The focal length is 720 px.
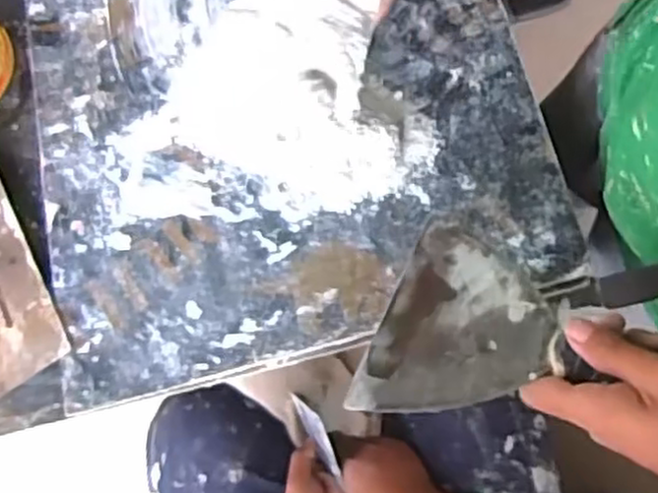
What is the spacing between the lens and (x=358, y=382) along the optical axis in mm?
422

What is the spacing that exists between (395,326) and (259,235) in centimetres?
18.1

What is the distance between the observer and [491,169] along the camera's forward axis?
566 mm

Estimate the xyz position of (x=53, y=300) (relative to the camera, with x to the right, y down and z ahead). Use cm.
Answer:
(-21.1, 3.7, 59.7)

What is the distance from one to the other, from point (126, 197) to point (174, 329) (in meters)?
0.116

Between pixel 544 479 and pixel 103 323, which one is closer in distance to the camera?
pixel 103 323

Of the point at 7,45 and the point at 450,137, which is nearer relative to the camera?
the point at 450,137

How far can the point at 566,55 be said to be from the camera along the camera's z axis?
4.257 feet

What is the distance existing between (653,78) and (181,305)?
384mm

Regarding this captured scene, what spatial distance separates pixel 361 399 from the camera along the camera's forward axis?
41.7 cm

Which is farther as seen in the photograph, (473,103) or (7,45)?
(7,45)

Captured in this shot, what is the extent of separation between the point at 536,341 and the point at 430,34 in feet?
0.966

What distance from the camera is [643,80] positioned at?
1.530ft

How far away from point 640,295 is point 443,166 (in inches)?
7.10

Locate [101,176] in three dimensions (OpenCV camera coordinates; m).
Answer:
(-0.184, -0.061, 0.612)

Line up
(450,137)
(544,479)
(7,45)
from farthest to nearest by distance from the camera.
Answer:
(544,479), (7,45), (450,137)

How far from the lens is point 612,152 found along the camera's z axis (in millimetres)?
518

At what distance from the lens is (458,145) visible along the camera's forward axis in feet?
1.879

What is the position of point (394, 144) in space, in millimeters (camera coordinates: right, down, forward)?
(52, -82, 558)

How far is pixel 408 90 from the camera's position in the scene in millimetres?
587

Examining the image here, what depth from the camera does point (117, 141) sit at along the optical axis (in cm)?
61.6

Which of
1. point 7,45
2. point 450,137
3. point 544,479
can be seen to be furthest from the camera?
point 544,479

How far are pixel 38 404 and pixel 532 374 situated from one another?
1.283 feet
